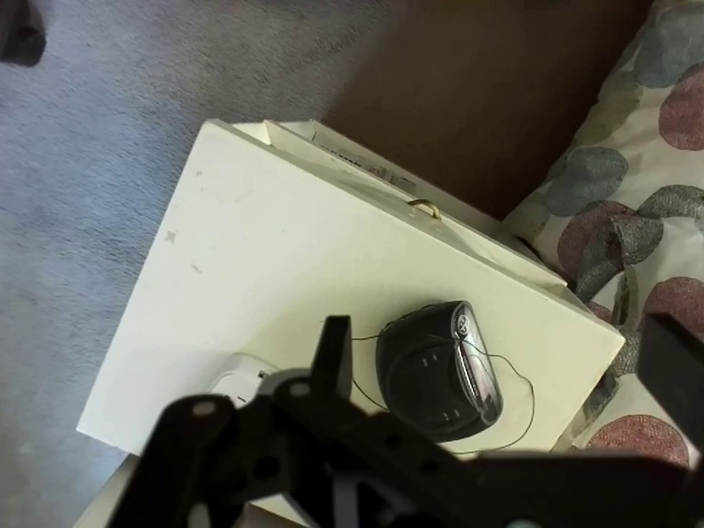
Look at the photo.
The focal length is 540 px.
### Tell me which of the spot at column 688, row 246 and the black clock radio at column 423, row 380 sits nearer to the lens.
black clock radio at column 423, row 380

### Tell me: the nightstand at column 255, row 241 or the spot at column 675, row 39, which is nearer the camera?
nightstand at column 255, row 241

### More than 1 m between the camera and the spot at column 83, row 287?
Yes.

### Camera-to-spot at column 424, row 317 range? (in m) Digits only.
0.490

### Distance from camera to the spot at column 523, row 232: does it exceed 0.5 m?
Yes.

### Taking depth into account, what's the distance between the nightstand at column 255, row 241 and the black clock radio at column 423, row 380? (in m) Digits only.
0.206

### Depth-wise, which is further back, the spot at column 10, row 317 or the spot at column 457, row 39?
spot at column 10, row 317

